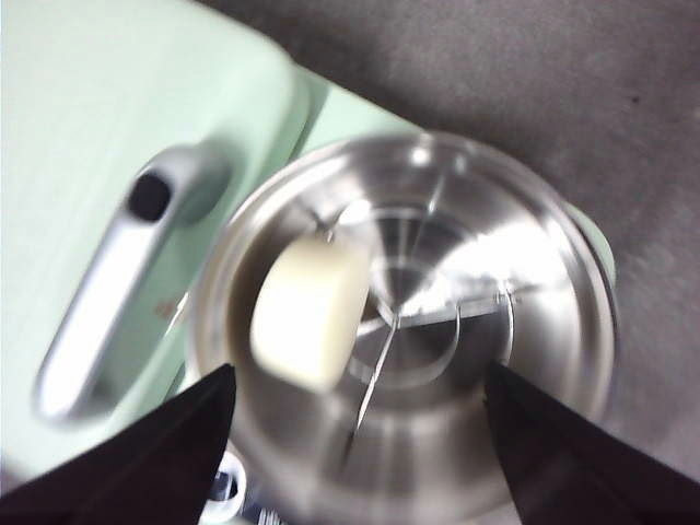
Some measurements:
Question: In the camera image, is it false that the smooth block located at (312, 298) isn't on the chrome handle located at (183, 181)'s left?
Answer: no

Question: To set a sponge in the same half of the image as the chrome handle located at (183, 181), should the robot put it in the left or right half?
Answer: left

